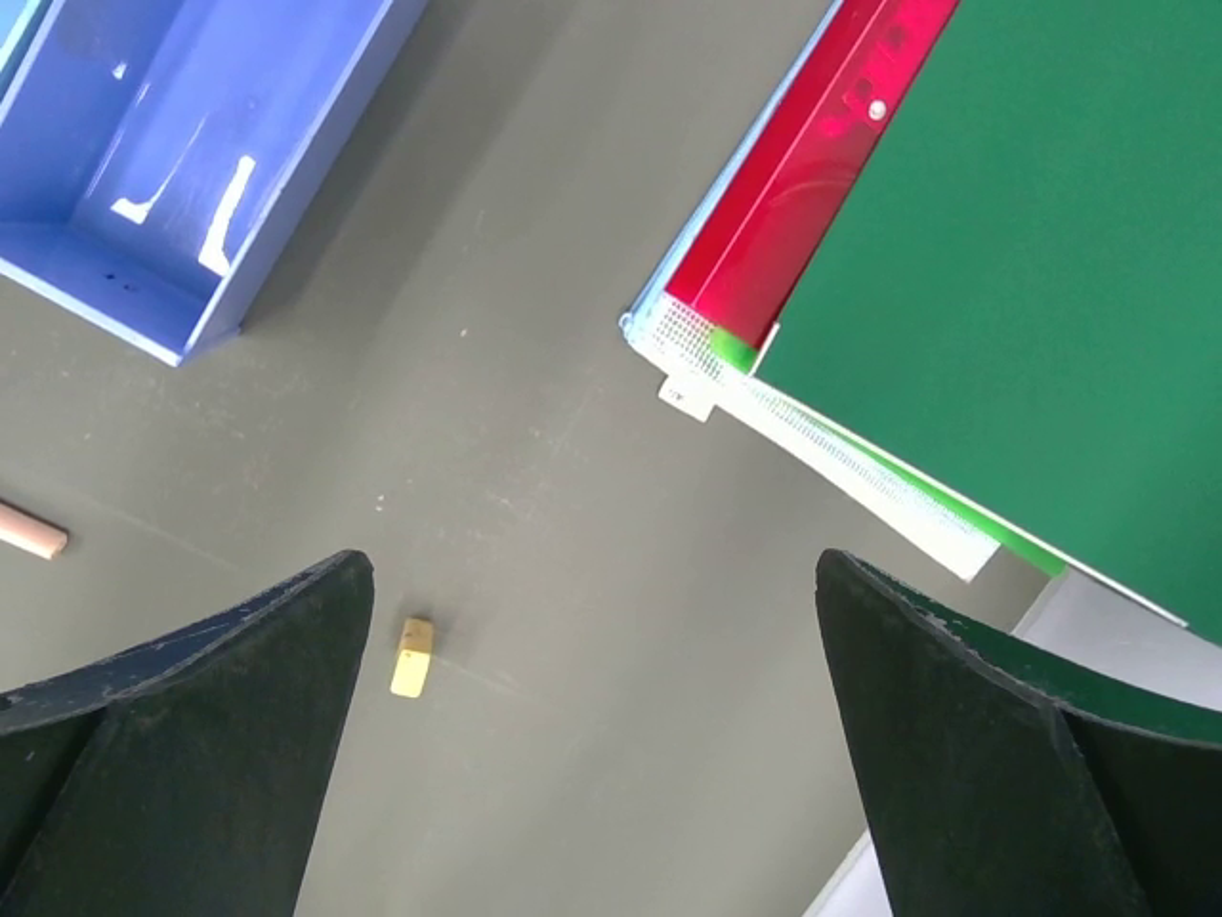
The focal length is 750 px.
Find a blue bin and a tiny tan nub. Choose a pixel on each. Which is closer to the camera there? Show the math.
Blue bin: at (176, 128), depth ≈ 28.2 cm
Tiny tan nub: at (417, 635), depth ≈ 34.5 cm
Compare the depths: 28.2 < 34.5
Closer: blue bin
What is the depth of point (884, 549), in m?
0.395
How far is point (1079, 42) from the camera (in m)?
0.311
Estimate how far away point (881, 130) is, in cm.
31.9
